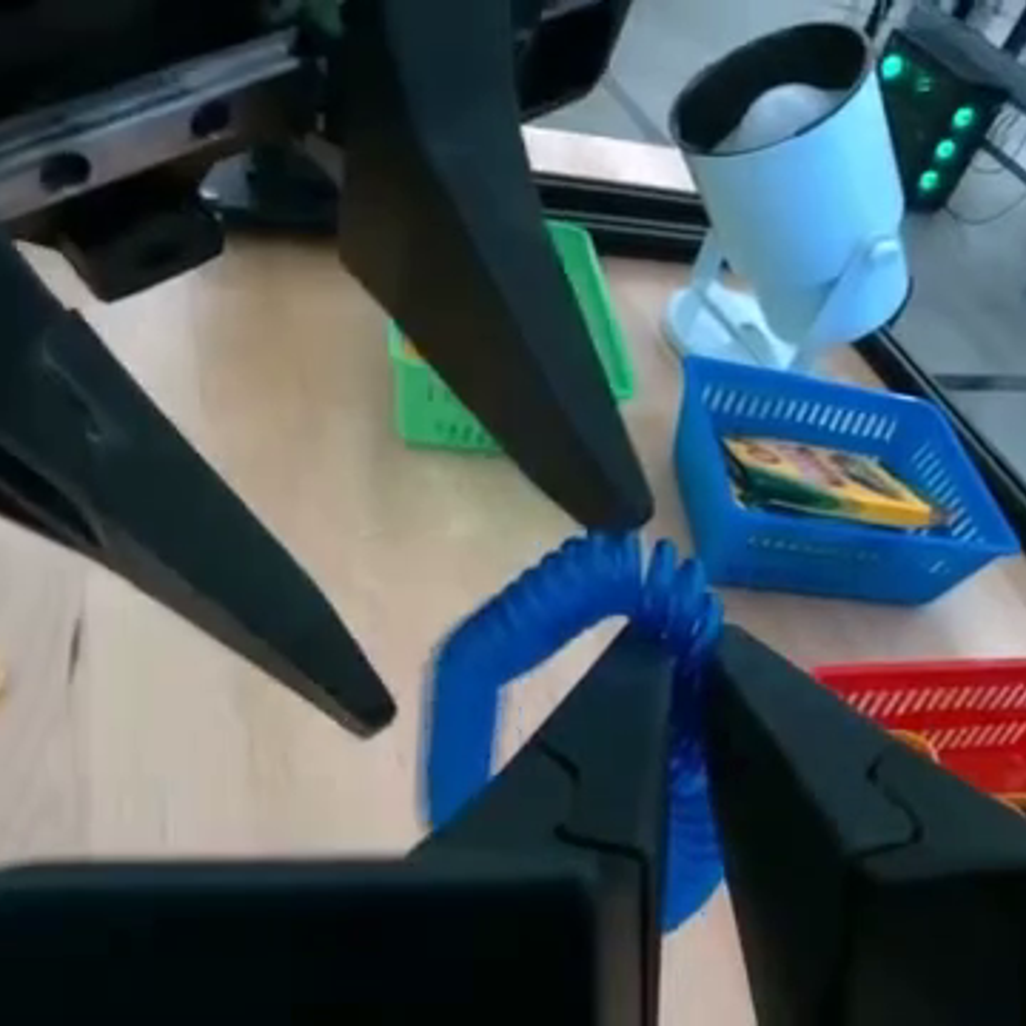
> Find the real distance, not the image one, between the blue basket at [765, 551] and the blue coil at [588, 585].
31.9 cm
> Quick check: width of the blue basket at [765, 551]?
15.9 cm
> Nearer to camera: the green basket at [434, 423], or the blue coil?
The blue coil
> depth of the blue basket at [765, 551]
41.6 cm
